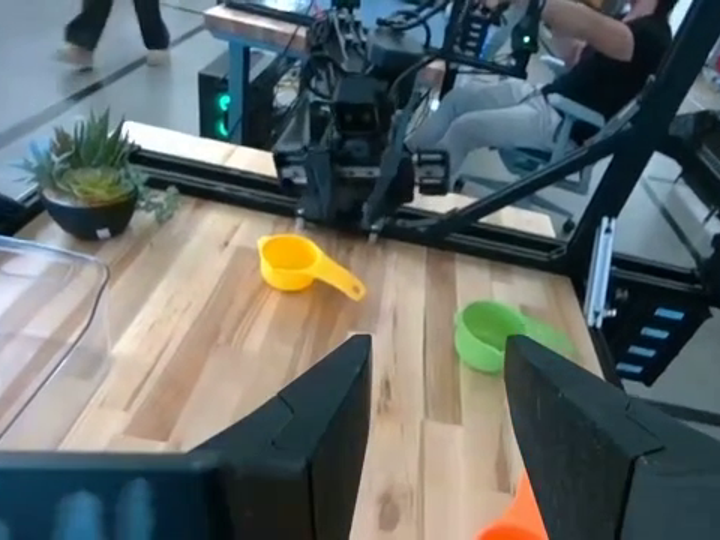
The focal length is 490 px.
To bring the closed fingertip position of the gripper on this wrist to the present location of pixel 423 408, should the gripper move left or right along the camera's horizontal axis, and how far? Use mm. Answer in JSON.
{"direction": "right", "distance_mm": 47}

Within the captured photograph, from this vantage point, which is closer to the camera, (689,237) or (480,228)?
(480,228)

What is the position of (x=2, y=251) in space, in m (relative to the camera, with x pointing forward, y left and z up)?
(0.580, 0.402, 0.021)

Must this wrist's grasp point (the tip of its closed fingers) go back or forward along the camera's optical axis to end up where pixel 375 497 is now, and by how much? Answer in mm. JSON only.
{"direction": "forward", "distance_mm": 306}

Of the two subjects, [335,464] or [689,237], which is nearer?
[335,464]

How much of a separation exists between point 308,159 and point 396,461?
0.30 meters

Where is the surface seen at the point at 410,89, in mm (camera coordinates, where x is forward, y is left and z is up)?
(506, -53, 189)

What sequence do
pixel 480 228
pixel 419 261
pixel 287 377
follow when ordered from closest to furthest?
1. pixel 287 377
2. pixel 419 261
3. pixel 480 228

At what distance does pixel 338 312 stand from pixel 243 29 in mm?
1337

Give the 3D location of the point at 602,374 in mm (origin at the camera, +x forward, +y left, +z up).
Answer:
(572, -298, -129)

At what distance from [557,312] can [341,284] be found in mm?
307

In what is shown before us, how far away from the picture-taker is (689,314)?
725 mm

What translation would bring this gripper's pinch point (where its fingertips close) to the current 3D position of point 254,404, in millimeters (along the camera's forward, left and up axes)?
(363, 119, -108)

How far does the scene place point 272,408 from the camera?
7.1 cm

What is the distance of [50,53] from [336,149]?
363.8 centimetres

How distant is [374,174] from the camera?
0.51 m

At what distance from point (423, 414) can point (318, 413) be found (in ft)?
1.46

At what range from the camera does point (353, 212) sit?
0.70 meters

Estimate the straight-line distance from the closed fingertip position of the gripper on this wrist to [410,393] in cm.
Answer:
41.5

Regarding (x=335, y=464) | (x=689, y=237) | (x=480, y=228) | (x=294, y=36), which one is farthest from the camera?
(x=689, y=237)

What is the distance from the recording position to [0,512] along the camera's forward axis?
3.8 centimetres

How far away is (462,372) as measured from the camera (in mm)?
541

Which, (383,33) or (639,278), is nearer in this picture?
(383,33)

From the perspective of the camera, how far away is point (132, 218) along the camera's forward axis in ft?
2.19

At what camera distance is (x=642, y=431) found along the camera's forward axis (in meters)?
0.06

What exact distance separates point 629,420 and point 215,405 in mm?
447

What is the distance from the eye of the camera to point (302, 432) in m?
0.06
